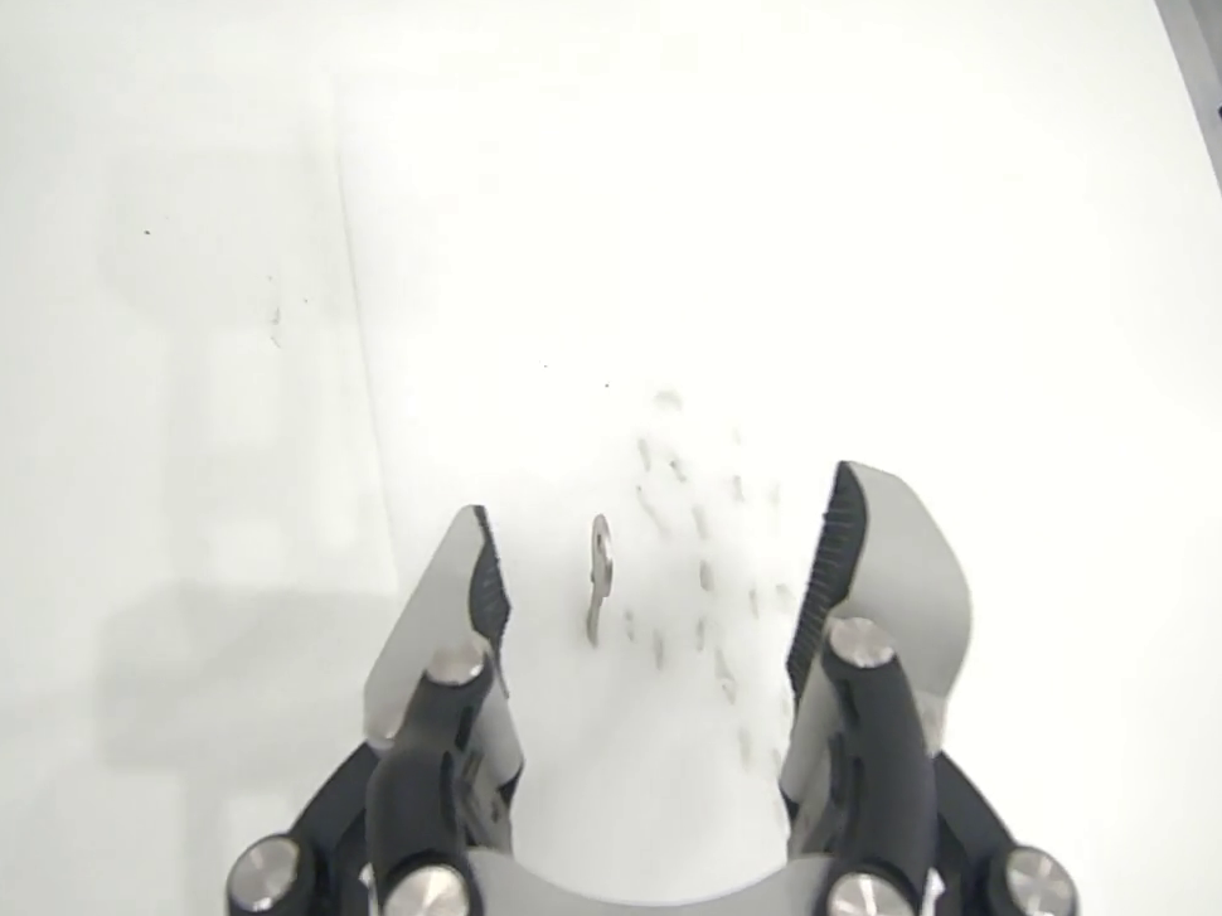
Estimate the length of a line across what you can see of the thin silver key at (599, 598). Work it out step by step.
True size ≈ 3.2 cm
Edge pixels: (597, 644), (604, 516)
Apparent size = sqrt((604 - 597)^2 + (644 - 516)^2) = 128 px
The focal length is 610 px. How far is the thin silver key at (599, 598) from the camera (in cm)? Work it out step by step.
Distance from the camera = focal length * true size / apparent size = 610 * 3.2 / 128 = 15.2 cm
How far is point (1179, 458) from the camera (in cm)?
24.1
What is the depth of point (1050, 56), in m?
0.258
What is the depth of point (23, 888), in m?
0.108
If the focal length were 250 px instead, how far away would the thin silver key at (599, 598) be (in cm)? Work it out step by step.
Distance from the camera = focal length * true size / apparent size = 250 * 3.2 / 128 = 6.2 cm
